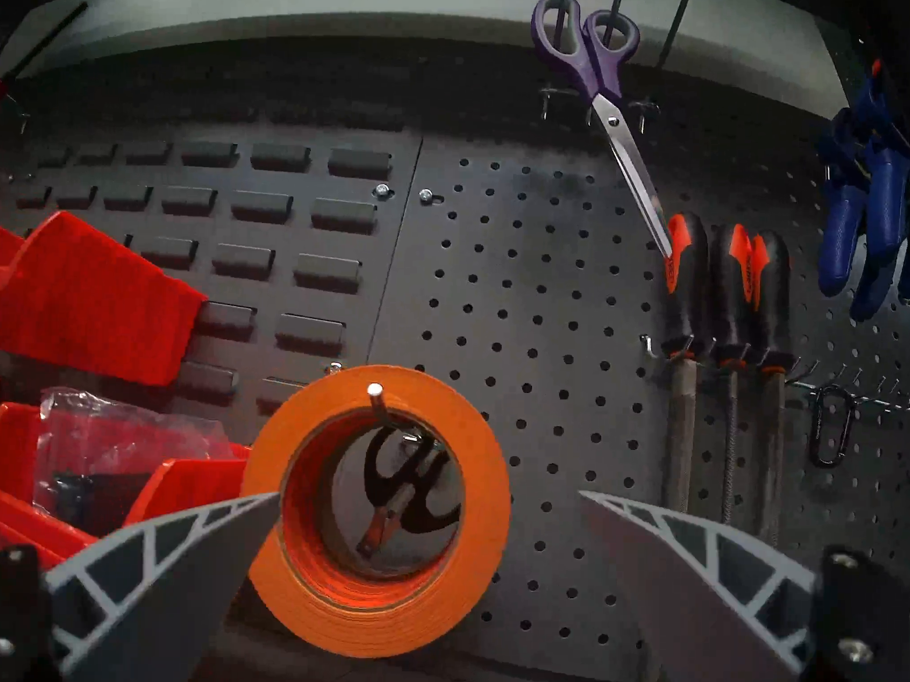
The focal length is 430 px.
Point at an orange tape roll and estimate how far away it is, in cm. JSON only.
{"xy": [348, 614], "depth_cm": 16.5}
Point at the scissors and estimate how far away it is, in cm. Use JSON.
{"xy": [590, 64], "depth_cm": 24.9}
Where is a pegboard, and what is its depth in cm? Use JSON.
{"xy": [519, 289], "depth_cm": 31.5}
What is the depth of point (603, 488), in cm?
28.0
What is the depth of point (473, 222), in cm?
33.0
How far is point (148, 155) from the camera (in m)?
0.37
